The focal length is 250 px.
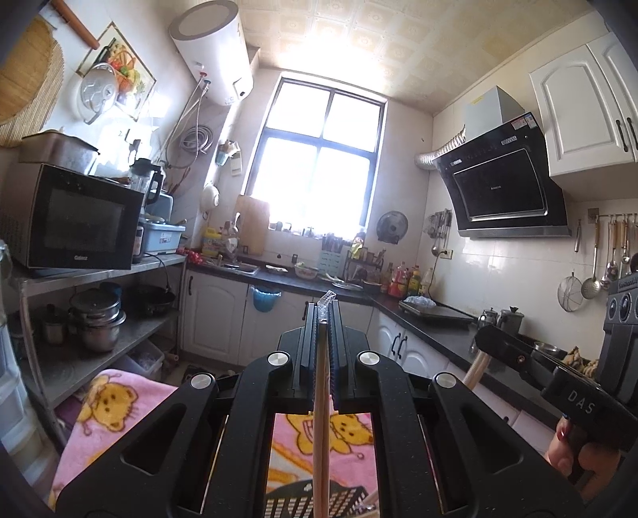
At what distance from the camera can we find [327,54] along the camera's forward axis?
1692 millimetres

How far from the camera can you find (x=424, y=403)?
0.199 ft

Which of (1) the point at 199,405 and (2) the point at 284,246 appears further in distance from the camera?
(2) the point at 284,246

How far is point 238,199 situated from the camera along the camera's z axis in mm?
1942

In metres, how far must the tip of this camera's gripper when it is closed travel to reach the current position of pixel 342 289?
1.59

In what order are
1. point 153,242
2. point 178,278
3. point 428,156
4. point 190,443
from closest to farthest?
point 190,443 < point 153,242 < point 178,278 < point 428,156

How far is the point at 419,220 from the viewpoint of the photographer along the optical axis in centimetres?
216.6

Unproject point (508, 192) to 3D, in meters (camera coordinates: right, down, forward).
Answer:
(1.013, -0.328, 0.990)

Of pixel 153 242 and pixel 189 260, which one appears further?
pixel 189 260

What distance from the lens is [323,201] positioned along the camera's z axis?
2.19 meters

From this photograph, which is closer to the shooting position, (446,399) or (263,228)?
(446,399)

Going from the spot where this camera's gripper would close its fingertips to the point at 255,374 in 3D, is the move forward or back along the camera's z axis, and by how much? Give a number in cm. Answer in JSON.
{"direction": "back", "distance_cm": 6.1}

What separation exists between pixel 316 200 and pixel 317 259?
53.9 cm

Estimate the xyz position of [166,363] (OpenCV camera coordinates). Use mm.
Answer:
(-824, 591, 1052)

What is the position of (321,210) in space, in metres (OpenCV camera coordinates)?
(0.025, -0.387, 2.181)

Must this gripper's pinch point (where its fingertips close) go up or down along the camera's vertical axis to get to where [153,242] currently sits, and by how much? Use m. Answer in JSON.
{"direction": "up", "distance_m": 0.095}

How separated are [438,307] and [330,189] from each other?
137.8 cm

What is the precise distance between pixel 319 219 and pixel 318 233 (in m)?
0.15

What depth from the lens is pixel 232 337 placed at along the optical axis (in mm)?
1474

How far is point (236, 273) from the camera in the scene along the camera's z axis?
1.46m

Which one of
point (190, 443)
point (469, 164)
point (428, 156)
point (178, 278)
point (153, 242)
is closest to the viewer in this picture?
point (190, 443)

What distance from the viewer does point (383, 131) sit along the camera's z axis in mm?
2165

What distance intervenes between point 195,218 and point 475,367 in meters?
1.86

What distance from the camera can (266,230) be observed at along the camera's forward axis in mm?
2031

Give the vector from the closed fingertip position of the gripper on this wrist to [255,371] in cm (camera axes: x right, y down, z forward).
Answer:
(-2.0, 0.3, -5.9)

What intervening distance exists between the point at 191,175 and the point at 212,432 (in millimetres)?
1916

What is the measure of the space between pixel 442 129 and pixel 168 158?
2.46 meters
